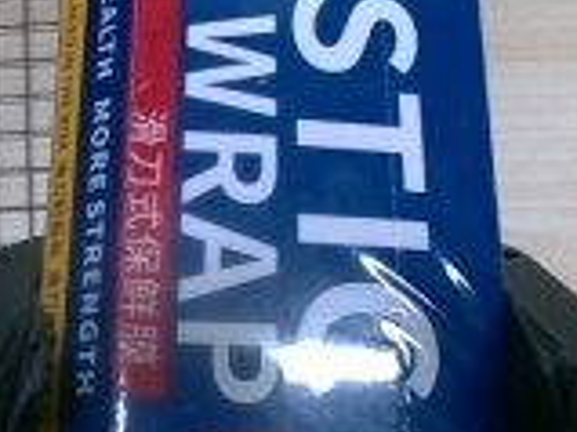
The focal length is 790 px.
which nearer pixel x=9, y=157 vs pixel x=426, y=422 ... pixel x=426, y=422
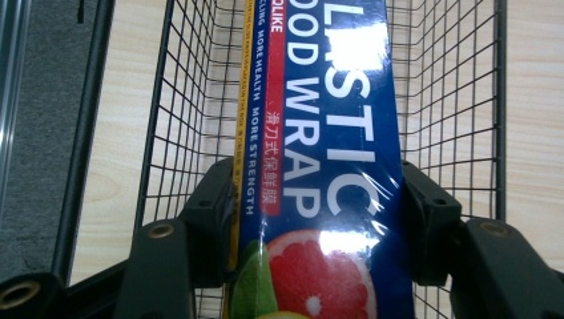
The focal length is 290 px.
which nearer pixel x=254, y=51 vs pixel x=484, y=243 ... pixel x=484, y=243
